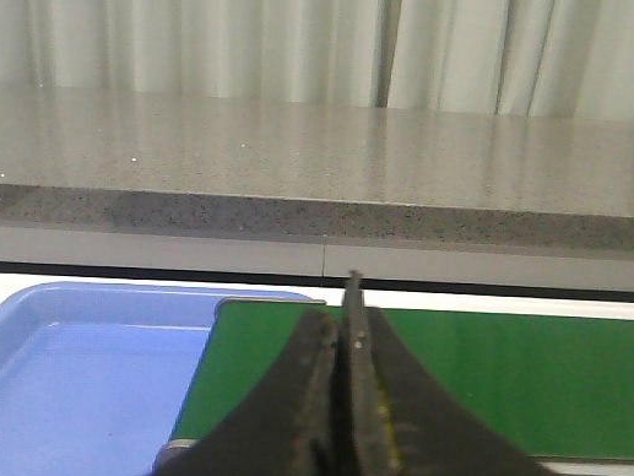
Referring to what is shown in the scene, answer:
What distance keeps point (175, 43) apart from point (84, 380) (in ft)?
2.611

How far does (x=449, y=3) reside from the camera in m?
1.036

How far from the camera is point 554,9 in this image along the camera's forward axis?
103.8cm

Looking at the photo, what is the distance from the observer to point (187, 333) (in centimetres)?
52.6

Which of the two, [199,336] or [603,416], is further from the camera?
[199,336]

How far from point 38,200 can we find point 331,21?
0.666 metres

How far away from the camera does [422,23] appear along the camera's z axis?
3.455 ft

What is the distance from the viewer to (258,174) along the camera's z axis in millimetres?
671

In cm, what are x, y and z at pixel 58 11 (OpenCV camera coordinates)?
(-46.2, -40.5, 108.3)

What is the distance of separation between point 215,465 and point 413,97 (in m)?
1.098

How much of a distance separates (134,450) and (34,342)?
6.64 inches

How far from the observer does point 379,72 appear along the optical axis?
1.098m

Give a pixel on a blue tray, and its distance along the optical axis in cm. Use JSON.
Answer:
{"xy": [44, 395], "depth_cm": 44.3}

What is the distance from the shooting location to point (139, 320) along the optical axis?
1.756 feet

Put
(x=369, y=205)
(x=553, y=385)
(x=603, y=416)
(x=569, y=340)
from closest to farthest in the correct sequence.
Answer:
(x=603, y=416), (x=553, y=385), (x=569, y=340), (x=369, y=205)

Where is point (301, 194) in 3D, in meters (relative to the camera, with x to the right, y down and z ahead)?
(-0.016, -0.044, 0.607)

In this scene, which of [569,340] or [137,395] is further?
[137,395]

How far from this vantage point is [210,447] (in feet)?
0.239
